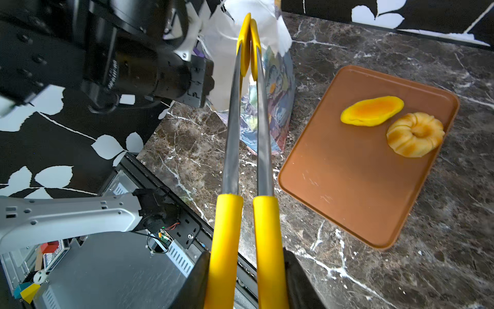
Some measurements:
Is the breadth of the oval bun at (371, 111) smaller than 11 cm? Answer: yes
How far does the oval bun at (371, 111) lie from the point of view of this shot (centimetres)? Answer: 40.2 cm
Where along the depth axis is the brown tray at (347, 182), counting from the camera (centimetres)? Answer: 41.1 cm
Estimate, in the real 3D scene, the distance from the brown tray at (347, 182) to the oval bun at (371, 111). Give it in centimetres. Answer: 16.4 cm
